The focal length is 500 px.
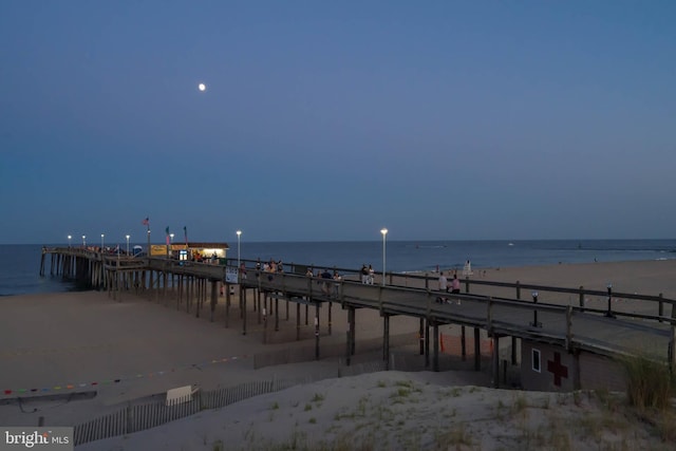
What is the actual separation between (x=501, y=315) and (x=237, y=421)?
838 cm

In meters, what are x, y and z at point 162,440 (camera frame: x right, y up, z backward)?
(-2.99, -3.67, -8.55)

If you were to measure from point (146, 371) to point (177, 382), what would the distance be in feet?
9.31

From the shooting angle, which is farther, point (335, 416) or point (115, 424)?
point (115, 424)

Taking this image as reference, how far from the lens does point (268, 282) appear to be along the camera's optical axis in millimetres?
23516

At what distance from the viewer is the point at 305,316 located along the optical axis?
28.7 metres

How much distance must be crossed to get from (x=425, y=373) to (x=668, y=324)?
6517 mm

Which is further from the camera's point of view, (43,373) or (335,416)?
(43,373)

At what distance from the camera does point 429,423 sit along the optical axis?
7379 millimetres

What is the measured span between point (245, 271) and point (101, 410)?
1187 centimetres

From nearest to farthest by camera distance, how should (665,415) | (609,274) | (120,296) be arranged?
(665,415), (120,296), (609,274)

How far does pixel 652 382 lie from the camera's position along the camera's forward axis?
6.64 metres

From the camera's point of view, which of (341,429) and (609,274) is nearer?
(341,429)

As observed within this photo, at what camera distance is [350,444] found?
21.9 feet

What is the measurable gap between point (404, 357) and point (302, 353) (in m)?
4.16

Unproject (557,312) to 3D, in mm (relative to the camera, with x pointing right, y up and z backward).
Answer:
(5116, -2022, -11734)

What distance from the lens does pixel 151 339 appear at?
23953 mm

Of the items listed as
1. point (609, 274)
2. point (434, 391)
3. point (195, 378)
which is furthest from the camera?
point (609, 274)

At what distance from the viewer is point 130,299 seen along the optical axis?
38.9 m

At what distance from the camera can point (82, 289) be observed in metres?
54.4

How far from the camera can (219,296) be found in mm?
39344

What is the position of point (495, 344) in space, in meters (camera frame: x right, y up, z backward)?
(4.12, -3.11, -13.11)

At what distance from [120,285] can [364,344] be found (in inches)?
1131
